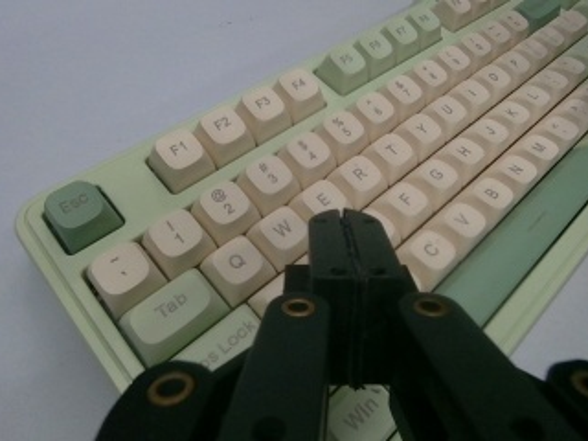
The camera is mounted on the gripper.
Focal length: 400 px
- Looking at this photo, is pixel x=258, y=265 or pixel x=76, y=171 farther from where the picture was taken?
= pixel x=76, y=171
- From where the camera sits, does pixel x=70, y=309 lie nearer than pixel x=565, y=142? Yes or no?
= Yes.
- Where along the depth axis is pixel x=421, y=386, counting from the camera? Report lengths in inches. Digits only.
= 2.4
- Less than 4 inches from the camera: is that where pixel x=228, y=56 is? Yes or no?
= No.
